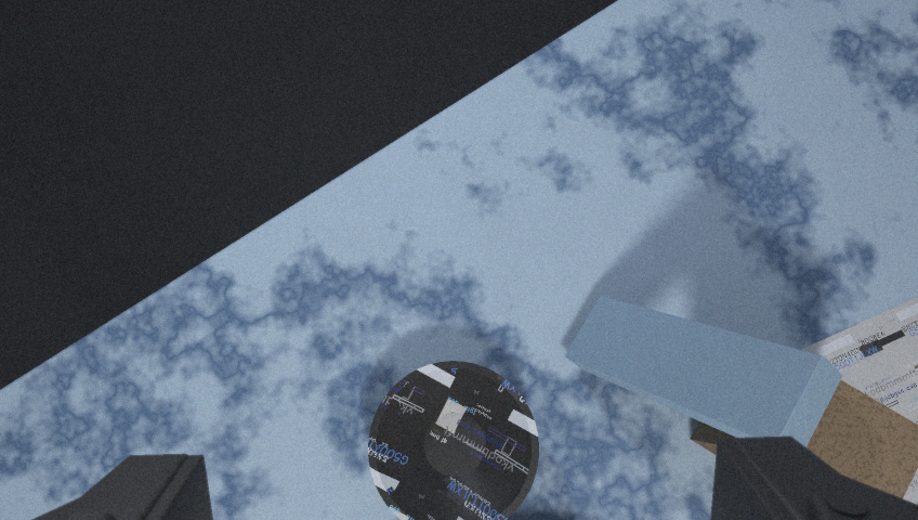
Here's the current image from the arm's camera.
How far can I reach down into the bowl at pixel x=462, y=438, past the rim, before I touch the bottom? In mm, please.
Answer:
28
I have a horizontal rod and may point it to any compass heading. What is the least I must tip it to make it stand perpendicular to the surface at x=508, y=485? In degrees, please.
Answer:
45
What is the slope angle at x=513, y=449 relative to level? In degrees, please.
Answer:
44
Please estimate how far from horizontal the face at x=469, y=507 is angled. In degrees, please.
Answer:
44
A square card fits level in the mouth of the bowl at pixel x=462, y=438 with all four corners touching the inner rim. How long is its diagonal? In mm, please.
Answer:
101
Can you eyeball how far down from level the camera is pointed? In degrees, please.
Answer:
78
